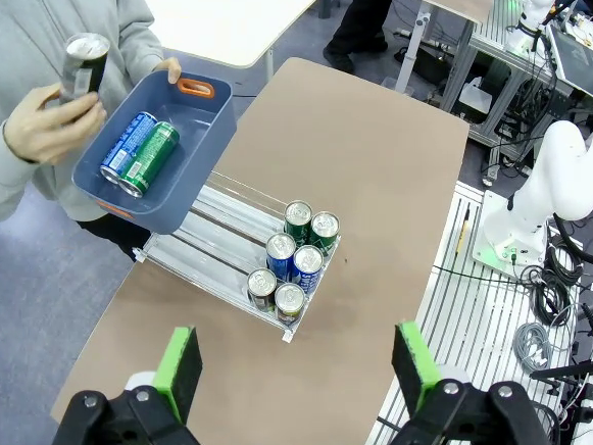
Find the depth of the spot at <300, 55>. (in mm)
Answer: approx. 2456mm
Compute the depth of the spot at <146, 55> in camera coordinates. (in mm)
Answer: approx. 676mm
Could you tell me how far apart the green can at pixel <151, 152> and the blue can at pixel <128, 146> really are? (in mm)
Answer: approx. 46mm
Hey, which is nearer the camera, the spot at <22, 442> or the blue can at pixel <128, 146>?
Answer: the blue can at pixel <128, 146>
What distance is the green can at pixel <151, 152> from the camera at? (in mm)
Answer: approx. 581mm
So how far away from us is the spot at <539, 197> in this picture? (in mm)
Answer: approx. 736mm
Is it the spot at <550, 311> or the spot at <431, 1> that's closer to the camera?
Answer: the spot at <550, 311>
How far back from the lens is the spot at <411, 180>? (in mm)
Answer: approx. 886mm
